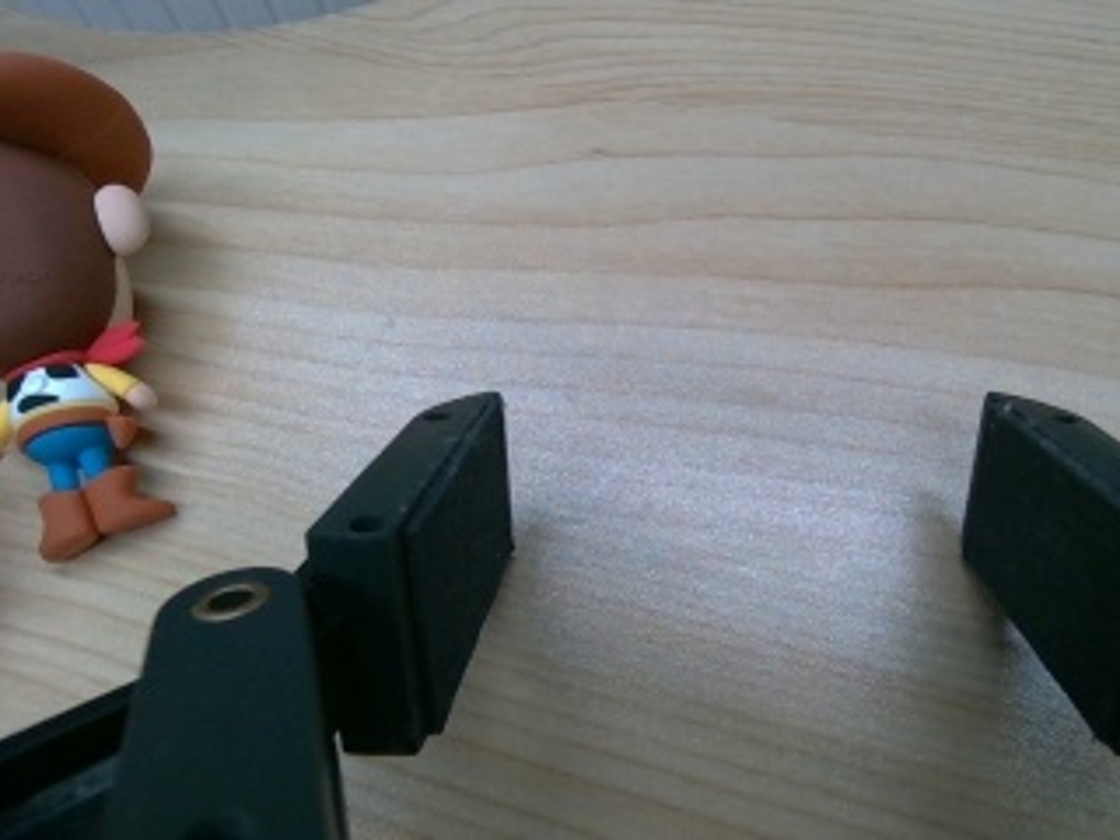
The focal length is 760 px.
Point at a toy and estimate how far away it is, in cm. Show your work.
Pixel: (43, 138)
Endpoints: (31, 57), (64, 556)
Apparent size = sqrt((64 - 31)^2 + (556 - 57)^2) = 500 px
True size: about 7.2 cm
Depth = focal length * true size / apparent size = 760 * 7.2 / 500 = 10.9 cm
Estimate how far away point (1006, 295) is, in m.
0.127
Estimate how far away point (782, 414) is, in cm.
11.6
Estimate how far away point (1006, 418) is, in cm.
8.6
